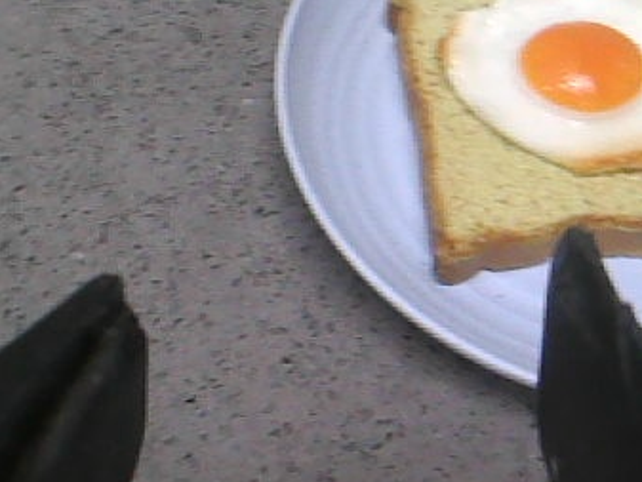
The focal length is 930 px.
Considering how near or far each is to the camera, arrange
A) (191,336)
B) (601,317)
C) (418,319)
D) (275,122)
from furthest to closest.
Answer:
1. (275,122)
2. (191,336)
3. (418,319)
4. (601,317)

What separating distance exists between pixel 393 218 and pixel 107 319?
7.73 inches

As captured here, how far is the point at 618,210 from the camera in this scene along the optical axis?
0.904ft

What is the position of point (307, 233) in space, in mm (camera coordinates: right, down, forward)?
(-4, -2, 299)

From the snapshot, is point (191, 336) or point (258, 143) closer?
point (191, 336)

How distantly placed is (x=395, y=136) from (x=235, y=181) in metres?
0.06

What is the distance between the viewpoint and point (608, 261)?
11.44 inches

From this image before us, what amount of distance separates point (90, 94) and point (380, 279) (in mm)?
135

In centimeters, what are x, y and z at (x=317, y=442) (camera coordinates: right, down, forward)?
(-0.1, 5.5, 26.4)

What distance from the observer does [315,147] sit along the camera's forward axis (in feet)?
0.96

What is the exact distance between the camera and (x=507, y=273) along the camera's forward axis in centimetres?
28.7

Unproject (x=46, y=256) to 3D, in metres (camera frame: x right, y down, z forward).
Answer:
(-0.084, 0.004, 0.293)

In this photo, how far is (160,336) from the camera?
280 mm

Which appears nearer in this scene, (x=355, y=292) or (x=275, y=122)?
(x=355, y=292)

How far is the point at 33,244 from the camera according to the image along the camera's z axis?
0.969 feet

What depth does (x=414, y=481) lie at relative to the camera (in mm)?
259

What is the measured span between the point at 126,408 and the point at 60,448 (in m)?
0.02

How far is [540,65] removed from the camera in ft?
0.95

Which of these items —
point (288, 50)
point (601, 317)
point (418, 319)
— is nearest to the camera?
point (601, 317)

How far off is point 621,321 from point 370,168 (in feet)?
0.69

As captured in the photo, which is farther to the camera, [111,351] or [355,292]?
[355,292]

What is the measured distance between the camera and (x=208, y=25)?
0.34m

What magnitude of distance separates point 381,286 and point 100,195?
0.343ft
